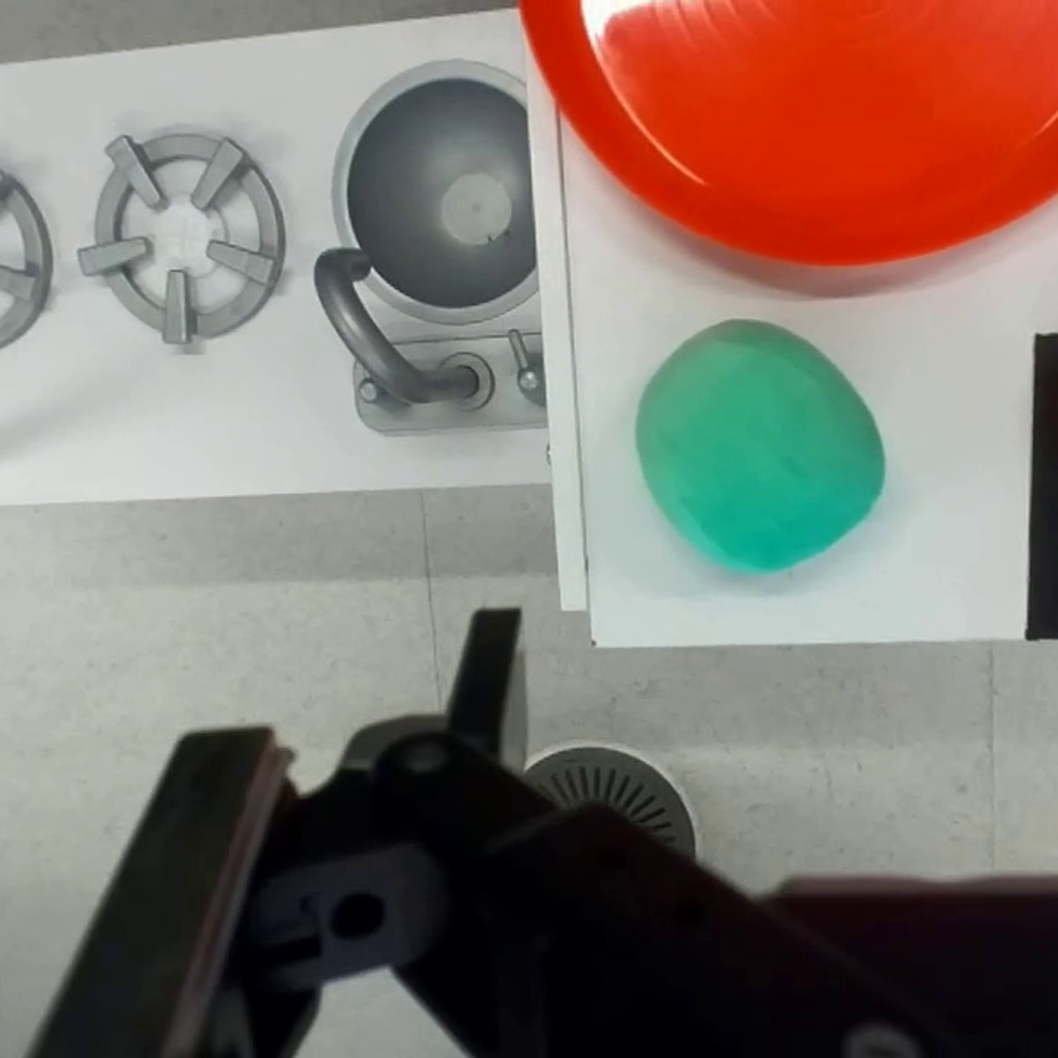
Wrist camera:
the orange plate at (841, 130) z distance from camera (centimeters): 29.9
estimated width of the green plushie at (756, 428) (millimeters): 56
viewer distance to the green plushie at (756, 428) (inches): 10.5
